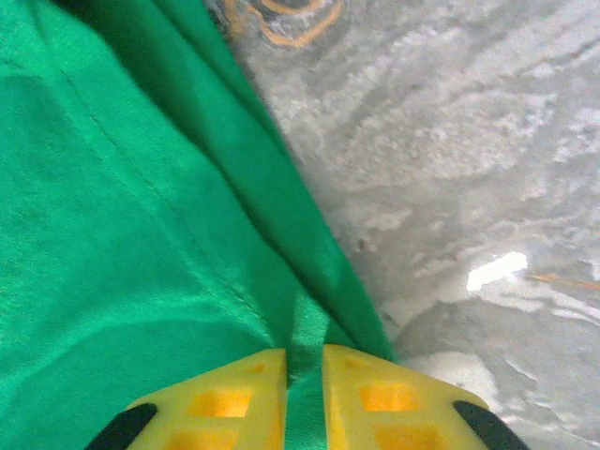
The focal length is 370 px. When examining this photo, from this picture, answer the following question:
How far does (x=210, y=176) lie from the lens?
85 millimetres

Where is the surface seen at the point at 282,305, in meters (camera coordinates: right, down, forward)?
(-0.005, 0.020, 0.090)

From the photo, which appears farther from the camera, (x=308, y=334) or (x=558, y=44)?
(x=308, y=334)

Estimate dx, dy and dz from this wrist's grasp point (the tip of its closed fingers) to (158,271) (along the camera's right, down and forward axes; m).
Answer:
(-0.038, -0.023, 0.002)

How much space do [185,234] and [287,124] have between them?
1.46 inches

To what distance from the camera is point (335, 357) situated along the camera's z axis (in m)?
0.082

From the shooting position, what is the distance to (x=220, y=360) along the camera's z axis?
0.099m

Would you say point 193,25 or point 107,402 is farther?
point 107,402

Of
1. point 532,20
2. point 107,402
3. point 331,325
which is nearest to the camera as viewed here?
point 532,20

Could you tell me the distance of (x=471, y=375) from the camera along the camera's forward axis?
0.093 m

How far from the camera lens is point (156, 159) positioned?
0.086 m

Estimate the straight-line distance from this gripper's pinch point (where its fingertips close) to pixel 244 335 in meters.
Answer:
0.018

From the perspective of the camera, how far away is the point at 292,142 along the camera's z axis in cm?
8.2

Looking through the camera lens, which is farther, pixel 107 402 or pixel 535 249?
pixel 107 402

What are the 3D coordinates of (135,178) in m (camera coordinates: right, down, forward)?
(-0.041, -0.011, 0.089)

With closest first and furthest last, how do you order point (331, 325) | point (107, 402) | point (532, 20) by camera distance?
point (532, 20) < point (331, 325) < point (107, 402)

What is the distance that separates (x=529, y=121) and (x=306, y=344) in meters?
0.070

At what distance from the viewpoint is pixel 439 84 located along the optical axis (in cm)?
7.4

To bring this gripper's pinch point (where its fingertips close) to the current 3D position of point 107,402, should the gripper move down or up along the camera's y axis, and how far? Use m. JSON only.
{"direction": "down", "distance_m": 0.019}

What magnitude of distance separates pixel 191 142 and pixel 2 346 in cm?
8.9

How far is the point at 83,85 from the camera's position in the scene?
84mm

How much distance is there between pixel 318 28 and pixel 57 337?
0.361 feet

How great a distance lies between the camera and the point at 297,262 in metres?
0.088

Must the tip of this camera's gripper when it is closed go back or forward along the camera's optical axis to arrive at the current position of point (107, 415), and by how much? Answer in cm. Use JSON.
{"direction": "forward", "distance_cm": 2.0}

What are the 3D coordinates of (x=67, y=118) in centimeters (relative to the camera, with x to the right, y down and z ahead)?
(-5.7, -2.6, 8.8)

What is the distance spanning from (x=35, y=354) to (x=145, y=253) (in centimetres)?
5.3

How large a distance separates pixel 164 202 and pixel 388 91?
5.8cm
